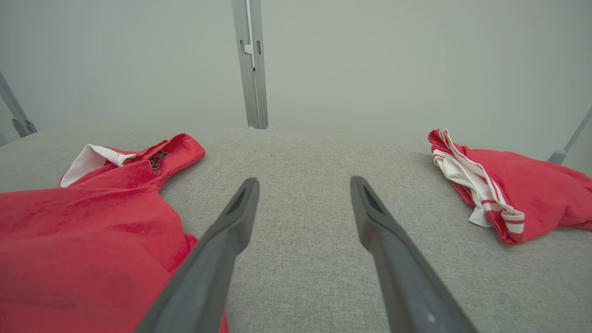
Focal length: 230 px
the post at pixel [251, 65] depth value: 0.68 m
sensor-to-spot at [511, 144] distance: 0.68 m
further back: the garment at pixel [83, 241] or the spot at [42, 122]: The spot at [42, 122]
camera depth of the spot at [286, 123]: 0.76 m
